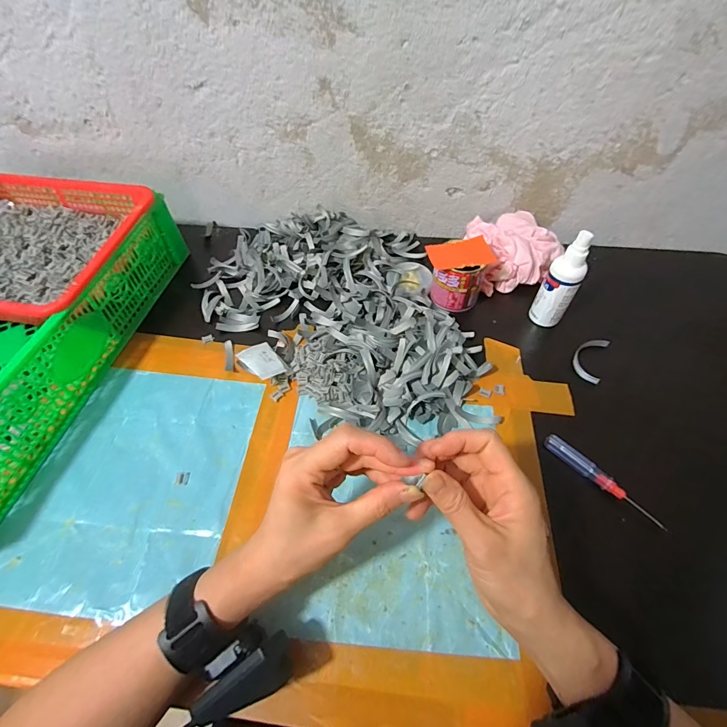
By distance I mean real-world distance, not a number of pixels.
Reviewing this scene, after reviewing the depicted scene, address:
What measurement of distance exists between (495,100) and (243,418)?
48.8cm

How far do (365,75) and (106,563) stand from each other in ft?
1.936

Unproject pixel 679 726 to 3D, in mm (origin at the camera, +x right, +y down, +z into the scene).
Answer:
(210, 241, 253)

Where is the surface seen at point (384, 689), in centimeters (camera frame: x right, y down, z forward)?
(1.6, 24.7, 29.0)

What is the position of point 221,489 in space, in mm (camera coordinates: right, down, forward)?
(-141, 125, 379)

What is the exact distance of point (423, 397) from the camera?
1.381 feet

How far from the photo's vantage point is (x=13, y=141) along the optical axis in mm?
582

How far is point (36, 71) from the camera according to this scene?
0.503 m

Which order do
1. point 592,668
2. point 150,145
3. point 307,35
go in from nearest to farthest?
point 592,668 < point 307,35 < point 150,145

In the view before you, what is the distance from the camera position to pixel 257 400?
0.442m

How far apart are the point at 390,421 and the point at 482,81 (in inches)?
16.49

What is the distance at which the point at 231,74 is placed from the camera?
47.8cm

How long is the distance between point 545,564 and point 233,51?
2.009 ft

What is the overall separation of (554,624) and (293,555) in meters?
0.169

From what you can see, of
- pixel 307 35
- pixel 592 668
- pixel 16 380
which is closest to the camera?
pixel 592 668

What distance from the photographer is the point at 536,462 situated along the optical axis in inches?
15.72

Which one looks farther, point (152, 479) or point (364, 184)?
point (364, 184)

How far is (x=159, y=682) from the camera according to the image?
9.67 inches

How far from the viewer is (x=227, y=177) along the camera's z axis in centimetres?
58.7

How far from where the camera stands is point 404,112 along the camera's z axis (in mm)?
491

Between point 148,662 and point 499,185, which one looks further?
point 499,185

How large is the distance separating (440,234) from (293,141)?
0.850 feet

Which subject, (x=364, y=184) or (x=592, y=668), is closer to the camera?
(x=592, y=668)
